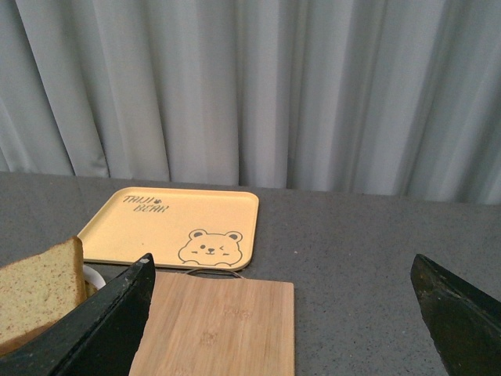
The vertical component of the slice at pixel (42, 286)'s offset from the gripper axis, in the wrist image, is 20.8 centimetres down.
I need to move sideways to line up with the slice at pixel (42, 286), and the move is 25.3 centimetres left.
For the fingertips to be even with the slice at pixel (42, 286), the arm must advance 18.2 centimetres.
